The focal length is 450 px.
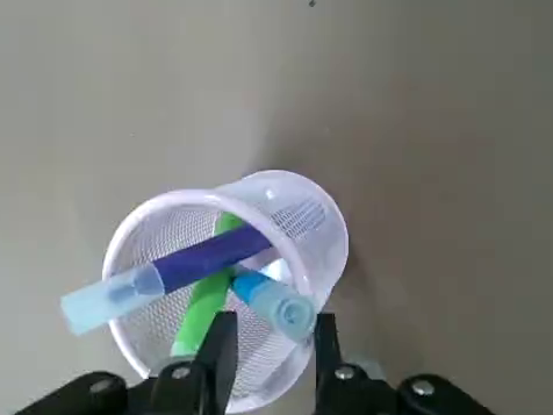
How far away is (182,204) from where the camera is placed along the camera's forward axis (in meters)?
0.173

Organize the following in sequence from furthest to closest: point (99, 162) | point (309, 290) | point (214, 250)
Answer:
point (99, 162) → point (214, 250) → point (309, 290)

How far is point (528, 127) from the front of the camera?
213 mm

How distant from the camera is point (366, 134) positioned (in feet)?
0.780

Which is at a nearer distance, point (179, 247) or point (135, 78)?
point (179, 247)

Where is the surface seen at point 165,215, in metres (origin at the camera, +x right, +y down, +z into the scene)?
(-0.045, 0.003, 0.185)

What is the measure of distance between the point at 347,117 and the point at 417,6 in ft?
0.214

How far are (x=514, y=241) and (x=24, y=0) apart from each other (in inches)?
12.76

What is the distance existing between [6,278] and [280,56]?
259mm

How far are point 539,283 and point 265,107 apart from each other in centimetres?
17.3

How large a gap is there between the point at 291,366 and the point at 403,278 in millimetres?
102

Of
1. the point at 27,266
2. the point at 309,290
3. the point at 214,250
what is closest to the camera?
the point at 309,290

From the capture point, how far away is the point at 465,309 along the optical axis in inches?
9.47

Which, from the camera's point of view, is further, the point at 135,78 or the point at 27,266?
the point at 27,266

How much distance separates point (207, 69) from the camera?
0.258 m

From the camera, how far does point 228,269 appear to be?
0.210 m

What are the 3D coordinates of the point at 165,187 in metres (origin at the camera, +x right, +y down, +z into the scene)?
(-0.068, -0.012, 0.283)

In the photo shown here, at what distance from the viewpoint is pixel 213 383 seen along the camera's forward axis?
0.118 metres

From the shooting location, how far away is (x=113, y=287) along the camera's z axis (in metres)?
0.183

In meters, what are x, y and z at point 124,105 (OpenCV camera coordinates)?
(-0.093, -0.063, 0.280)

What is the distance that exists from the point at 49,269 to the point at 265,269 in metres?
0.178

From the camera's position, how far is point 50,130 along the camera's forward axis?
30.1 centimetres

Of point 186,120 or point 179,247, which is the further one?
point 186,120
